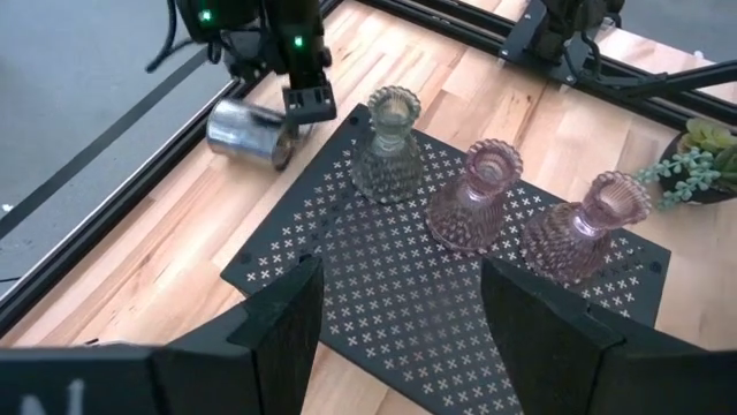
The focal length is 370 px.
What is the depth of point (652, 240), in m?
0.48
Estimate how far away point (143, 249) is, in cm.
45.2
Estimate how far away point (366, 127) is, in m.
0.37
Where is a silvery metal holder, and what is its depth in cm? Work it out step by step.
Pixel: (251, 134)
Edge pixels: (249, 160), (264, 109)
Apparent size = √((264 − 249)² + (160 − 109)²) = 53 px
True size ≈ 6.7 cm
Distance from the camera = focal length × true size ÷ apparent size = 370 × 6.7 ÷ 53 = 46.8 cm
